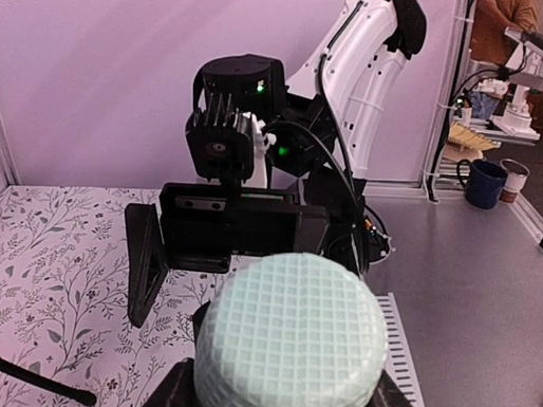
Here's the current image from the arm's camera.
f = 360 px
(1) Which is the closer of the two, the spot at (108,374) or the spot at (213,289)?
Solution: Looks like the spot at (108,374).
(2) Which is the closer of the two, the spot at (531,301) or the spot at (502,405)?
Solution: Looks like the spot at (502,405).
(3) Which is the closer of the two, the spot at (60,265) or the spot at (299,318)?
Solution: Looks like the spot at (299,318).
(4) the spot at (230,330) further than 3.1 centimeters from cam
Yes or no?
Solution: Yes.
